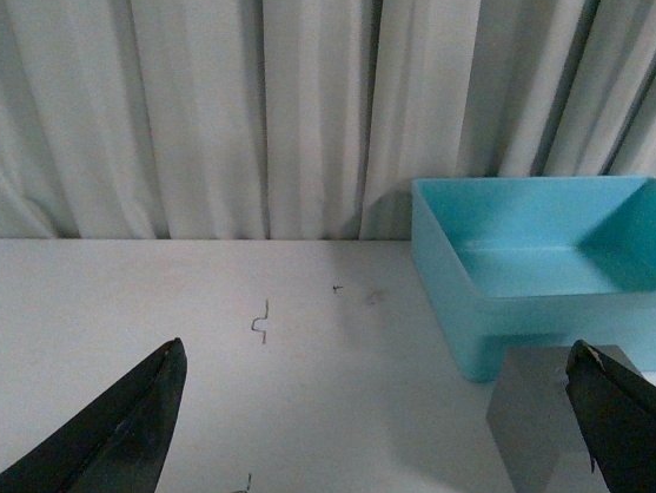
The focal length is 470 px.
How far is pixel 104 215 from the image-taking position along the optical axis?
0.605 meters

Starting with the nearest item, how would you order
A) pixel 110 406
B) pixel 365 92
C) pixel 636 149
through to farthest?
pixel 110 406
pixel 365 92
pixel 636 149

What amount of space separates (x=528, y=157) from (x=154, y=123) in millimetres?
449

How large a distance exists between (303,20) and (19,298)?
0.435m

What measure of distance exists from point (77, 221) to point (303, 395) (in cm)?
39.5

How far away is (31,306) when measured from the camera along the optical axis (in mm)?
513

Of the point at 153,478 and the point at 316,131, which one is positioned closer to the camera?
the point at 153,478

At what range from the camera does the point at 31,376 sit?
43.1 cm

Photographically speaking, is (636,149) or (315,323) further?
(636,149)

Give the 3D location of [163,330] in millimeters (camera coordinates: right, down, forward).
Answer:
(-171, 88, 486)

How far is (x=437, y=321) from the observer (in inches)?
19.85

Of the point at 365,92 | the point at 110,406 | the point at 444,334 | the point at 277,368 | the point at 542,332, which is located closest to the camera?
the point at 110,406

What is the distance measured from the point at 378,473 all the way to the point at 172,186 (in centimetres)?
40.5

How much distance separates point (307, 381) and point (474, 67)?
384mm

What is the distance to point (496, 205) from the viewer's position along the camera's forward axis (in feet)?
1.940

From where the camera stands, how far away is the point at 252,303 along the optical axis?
0.524 metres

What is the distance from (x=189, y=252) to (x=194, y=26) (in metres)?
0.272

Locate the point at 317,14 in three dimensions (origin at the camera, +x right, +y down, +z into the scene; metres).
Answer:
(-0.011, -0.235, 0.476)

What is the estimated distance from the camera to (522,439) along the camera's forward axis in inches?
12.90

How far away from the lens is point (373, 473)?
35.5cm

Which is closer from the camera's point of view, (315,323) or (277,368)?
(277,368)

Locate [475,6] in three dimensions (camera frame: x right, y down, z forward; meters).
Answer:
(0.149, -0.243, 0.475)

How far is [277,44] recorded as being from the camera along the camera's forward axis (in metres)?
0.486
